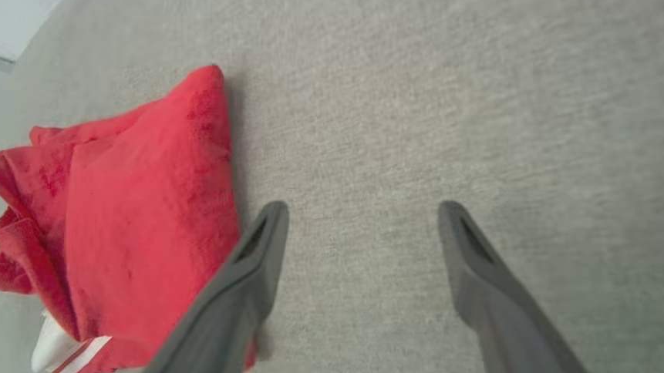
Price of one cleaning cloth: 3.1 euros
1. From the camera's point of view, is the spot at pixel (151, 210) or point (465, 82) farther away?
The spot at pixel (151, 210)
2. Say the depth of the spot at pixel (483, 72).
5.3 inches
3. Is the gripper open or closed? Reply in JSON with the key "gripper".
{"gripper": "open"}
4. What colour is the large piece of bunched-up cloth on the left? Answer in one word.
Red
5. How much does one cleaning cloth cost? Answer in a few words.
3.1 euros
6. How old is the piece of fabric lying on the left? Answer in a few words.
Can't tell from the photo.
